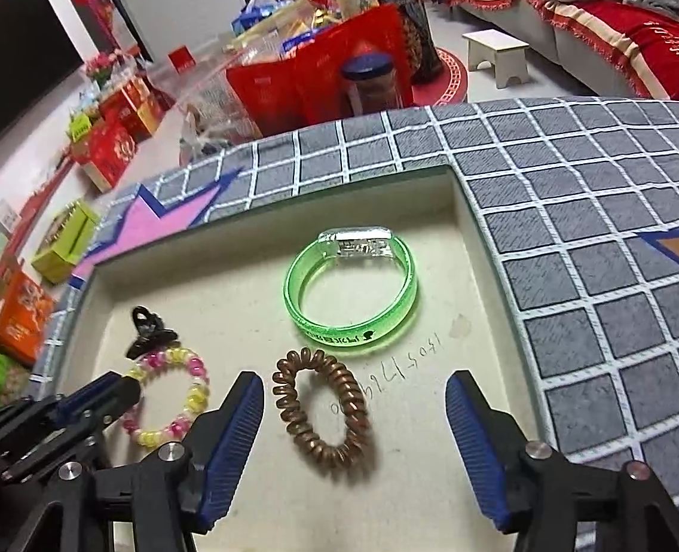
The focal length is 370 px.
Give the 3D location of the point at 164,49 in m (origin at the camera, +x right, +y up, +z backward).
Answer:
(-2.138, 2.746, -3.482)

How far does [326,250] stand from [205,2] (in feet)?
15.308

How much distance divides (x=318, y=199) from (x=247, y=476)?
0.162 meters

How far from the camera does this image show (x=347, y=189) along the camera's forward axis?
0.220 metres

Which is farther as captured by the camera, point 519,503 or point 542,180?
point 542,180

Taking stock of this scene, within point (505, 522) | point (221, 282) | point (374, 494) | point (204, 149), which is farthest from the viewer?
point (204, 149)

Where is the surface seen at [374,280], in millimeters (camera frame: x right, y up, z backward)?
(20, -3, -210)

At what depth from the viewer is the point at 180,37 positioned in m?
3.438

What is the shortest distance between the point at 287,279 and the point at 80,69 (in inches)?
124.38

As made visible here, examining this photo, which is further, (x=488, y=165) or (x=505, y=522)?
(x=488, y=165)

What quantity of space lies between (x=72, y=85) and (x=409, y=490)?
3143 millimetres

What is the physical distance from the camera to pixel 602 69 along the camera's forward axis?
0.776m

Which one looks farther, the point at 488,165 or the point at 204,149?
the point at 204,149

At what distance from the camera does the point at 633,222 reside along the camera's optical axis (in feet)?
0.595

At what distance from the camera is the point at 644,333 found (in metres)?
0.142

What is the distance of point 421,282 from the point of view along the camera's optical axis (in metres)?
0.200

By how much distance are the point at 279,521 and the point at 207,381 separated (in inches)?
3.61

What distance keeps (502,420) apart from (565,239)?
0.153 metres

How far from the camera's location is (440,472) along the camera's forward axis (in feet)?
0.455

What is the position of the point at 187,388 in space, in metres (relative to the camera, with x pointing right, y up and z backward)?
(-0.091, -0.066, -0.200)

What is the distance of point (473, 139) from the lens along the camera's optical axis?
0.273 metres

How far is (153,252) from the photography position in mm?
250

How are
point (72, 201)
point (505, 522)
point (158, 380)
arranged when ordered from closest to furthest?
point (505, 522) → point (158, 380) → point (72, 201)
